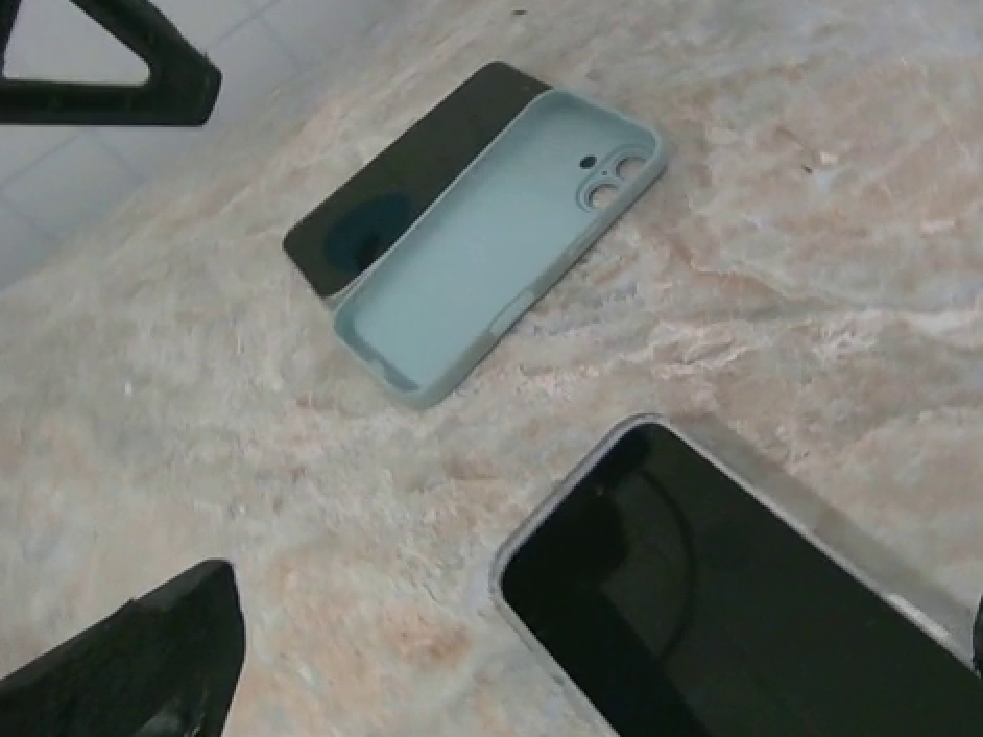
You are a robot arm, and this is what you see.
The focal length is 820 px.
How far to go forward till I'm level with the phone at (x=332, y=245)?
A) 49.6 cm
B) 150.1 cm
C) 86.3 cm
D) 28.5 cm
D)

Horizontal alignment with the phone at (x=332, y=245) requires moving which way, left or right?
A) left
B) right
A)

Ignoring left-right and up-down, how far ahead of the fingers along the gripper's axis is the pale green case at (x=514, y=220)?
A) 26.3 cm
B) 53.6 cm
A)

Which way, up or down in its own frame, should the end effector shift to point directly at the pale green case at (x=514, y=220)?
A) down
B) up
A)

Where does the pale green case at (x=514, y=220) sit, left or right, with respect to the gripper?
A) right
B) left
B)

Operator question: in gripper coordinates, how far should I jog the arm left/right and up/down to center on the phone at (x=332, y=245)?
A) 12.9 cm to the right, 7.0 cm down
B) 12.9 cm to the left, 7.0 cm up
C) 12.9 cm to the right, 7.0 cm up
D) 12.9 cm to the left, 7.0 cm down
D)

